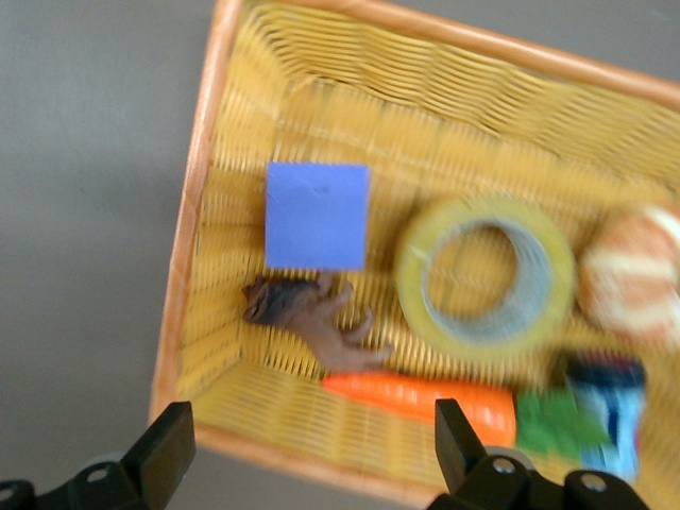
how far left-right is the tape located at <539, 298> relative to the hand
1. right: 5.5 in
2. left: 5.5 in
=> 1
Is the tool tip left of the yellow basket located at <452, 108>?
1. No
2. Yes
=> 2
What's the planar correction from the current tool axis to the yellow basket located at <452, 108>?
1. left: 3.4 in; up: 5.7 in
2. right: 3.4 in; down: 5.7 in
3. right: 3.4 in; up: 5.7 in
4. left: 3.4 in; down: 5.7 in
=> 3
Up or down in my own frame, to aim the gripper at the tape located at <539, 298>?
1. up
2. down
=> 1
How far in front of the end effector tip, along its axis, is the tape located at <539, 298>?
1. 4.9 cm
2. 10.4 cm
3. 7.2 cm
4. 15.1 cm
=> 2
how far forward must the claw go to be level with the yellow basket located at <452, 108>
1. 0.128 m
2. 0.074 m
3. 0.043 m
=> 1
